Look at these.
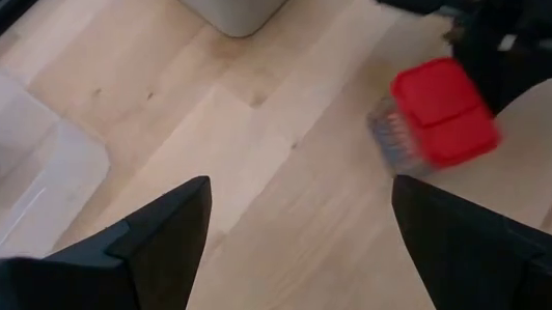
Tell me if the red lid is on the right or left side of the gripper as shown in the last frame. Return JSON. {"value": "right"}
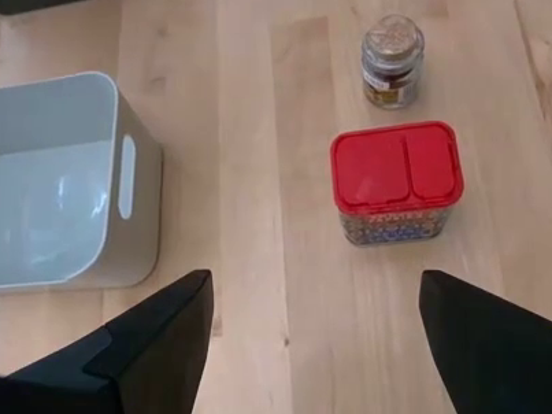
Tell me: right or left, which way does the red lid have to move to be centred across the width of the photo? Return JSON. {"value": "left"}
